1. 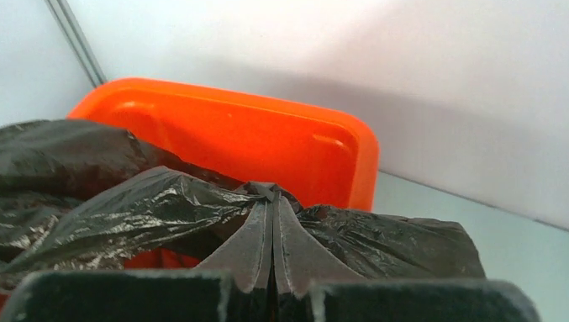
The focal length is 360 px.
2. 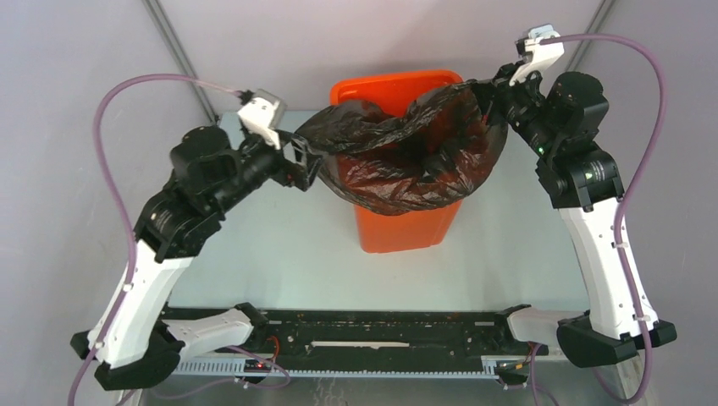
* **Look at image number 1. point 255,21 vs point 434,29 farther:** point 255,21
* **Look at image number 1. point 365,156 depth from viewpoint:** 0.309m
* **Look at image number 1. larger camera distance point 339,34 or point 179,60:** point 179,60
